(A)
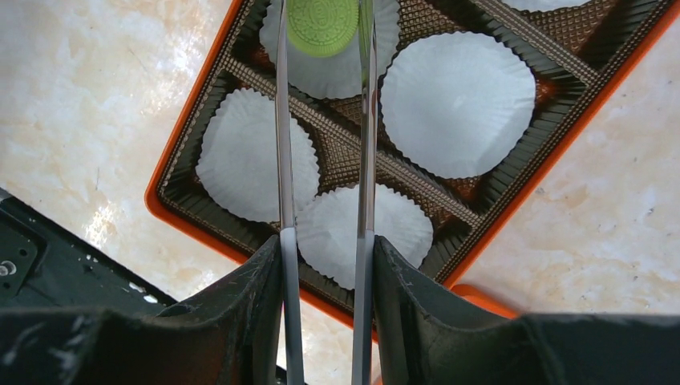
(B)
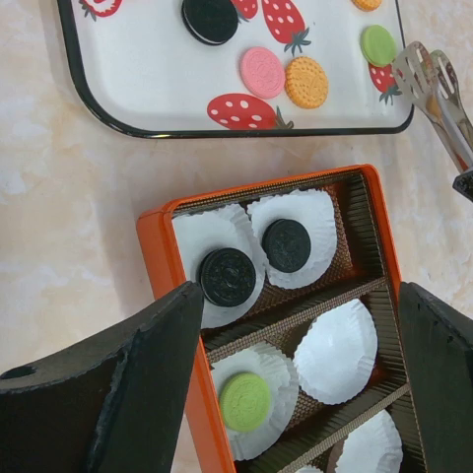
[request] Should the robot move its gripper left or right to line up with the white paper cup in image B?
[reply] right
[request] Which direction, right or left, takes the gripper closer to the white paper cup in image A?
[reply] right
